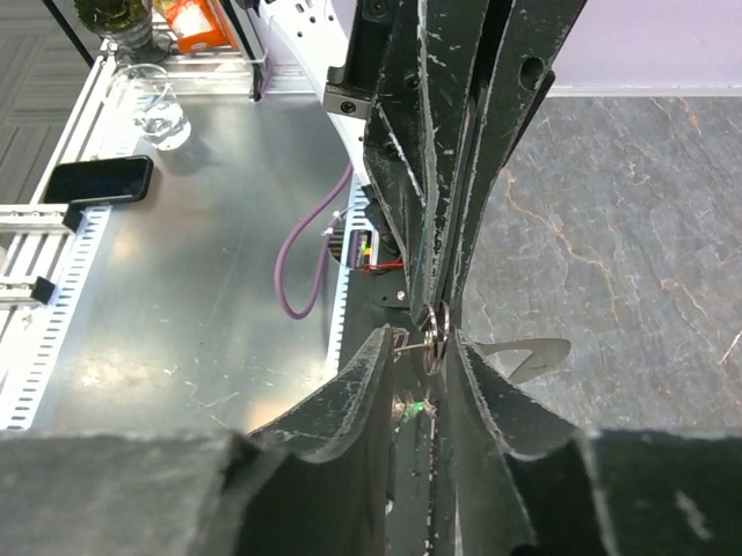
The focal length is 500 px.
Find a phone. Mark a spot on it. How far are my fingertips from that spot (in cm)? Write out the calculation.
Where the fingertips would meet: at (418, 338), depth ~ 14.9 cm
Phone: at (94, 182), depth ~ 70.1 cm
Ahead = object depth - fingertip depth = 70.1 - 14.9 = 55.2 cm
Right of the fingertips ~ -46.7 cm
Down from the fingertips ~ -15.5 cm
Distance = sqrt(ahead**2 + right**2 + down**2) = sqrt(55.2**2 + (-46.7)**2 + (-15.5)**2) = 73.9 cm
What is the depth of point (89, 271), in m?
0.656
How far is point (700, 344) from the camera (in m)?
0.567
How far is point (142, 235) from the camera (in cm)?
67.5
